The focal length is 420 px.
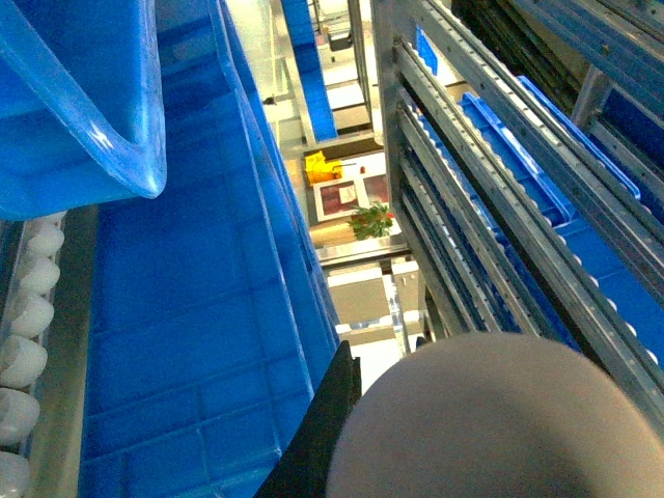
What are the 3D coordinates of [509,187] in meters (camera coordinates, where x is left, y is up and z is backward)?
(-0.259, 0.112, -0.644)

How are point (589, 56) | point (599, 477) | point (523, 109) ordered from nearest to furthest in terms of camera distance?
point (599, 477) → point (589, 56) → point (523, 109)

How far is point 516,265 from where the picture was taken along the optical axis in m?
0.782

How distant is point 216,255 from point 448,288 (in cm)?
86.4

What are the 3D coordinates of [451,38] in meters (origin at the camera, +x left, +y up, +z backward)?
(-0.177, 0.354, -0.668)

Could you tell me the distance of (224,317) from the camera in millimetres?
333

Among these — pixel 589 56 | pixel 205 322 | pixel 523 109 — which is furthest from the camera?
pixel 523 109

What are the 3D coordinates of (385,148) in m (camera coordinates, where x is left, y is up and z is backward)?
(-0.130, 0.325, -1.228)

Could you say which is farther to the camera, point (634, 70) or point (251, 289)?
point (634, 70)

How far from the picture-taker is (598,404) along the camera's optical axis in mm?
70

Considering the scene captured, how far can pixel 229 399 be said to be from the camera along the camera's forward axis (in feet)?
0.965

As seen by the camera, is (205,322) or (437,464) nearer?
(437,464)

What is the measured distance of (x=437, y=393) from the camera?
7.6 cm

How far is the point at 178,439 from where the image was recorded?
0.283m

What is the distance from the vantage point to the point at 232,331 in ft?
1.067

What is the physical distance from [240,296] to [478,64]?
50.5 centimetres

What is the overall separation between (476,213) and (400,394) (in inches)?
32.13

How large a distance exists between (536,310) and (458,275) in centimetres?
37.4

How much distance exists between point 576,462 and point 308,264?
2.216 ft

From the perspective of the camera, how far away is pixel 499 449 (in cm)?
6.7

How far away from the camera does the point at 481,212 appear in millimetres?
842

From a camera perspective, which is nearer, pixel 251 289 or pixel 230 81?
pixel 251 289

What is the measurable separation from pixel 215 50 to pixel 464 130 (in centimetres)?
42.1
